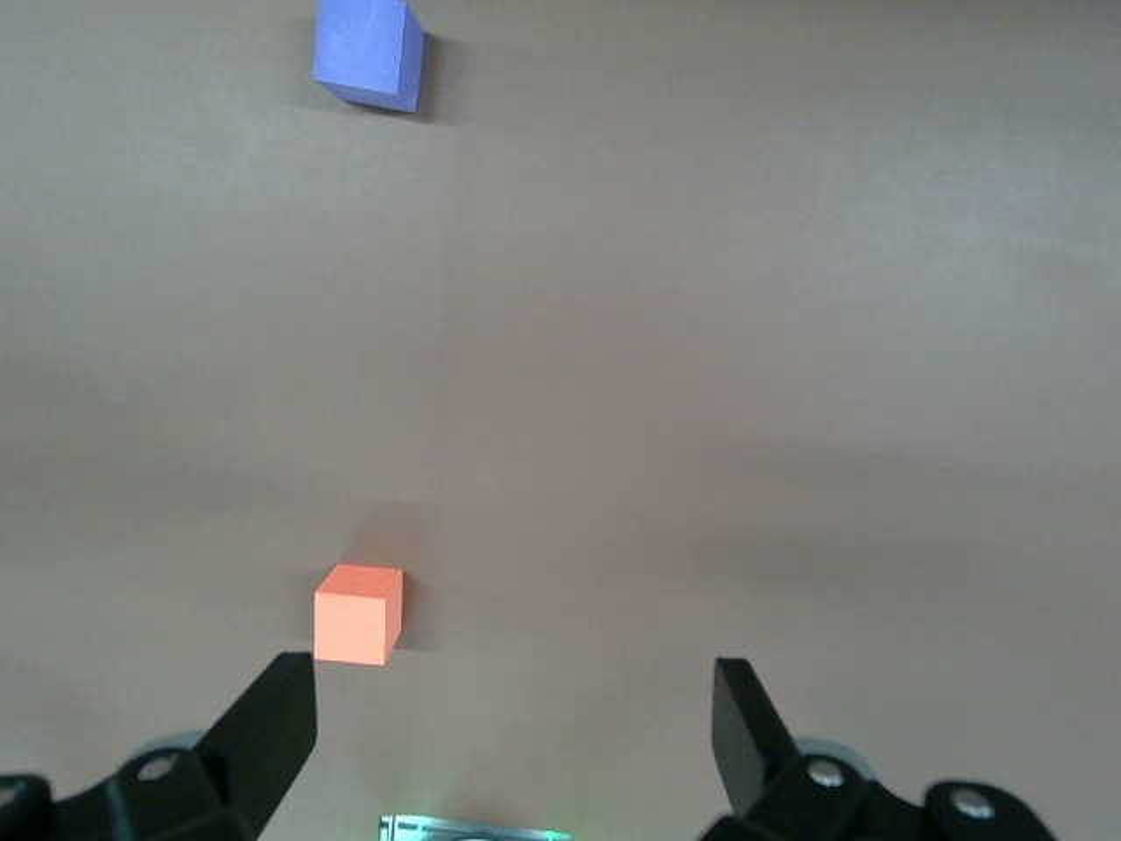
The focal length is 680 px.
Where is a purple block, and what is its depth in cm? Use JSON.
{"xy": [370, 53], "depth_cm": 46.3}
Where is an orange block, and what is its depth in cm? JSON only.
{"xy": [359, 615], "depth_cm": 56.4}
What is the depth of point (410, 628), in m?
0.63
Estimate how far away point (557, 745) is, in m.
0.66
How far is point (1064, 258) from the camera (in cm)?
55.3
